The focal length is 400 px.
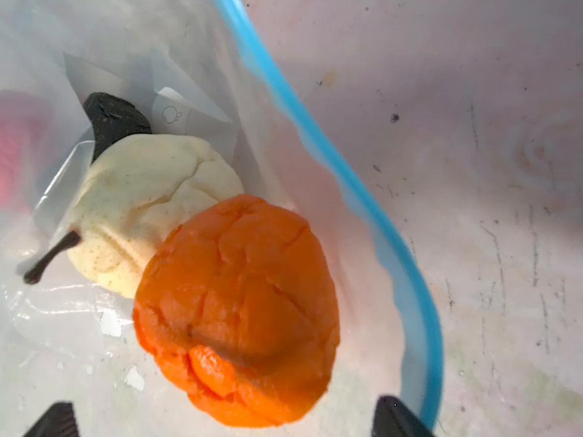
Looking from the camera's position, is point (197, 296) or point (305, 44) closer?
point (197, 296)

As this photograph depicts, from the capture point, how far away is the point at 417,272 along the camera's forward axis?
0.175 m

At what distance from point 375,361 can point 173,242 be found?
4.23 inches

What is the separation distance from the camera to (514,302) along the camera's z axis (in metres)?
0.164

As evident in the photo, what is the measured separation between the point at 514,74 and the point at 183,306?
137 mm

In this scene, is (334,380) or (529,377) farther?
(334,380)

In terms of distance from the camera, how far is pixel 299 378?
106mm

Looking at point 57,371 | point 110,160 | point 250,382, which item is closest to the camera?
point 250,382

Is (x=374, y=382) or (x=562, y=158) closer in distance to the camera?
(x=562, y=158)

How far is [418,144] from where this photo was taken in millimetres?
170

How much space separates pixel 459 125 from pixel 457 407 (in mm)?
101

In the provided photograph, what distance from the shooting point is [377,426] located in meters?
0.097

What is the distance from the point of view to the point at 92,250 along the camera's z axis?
0.432 ft

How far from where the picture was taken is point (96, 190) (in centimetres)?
13.7

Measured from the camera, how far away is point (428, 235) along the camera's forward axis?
17.3 cm

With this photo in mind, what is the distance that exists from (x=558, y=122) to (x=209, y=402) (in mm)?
142

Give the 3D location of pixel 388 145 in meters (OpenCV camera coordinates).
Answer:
(0.038, -0.028, 0.175)

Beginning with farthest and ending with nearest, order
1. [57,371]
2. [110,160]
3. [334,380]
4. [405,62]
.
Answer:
[57,371]
[334,380]
[405,62]
[110,160]

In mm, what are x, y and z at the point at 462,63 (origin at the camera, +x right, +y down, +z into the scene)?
(62, -55, 163)

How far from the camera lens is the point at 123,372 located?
0.797 feet

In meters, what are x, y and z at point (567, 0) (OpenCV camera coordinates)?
(0.090, -0.069, 0.150)

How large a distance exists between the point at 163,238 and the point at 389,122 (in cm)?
10.1

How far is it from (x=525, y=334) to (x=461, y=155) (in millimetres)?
63
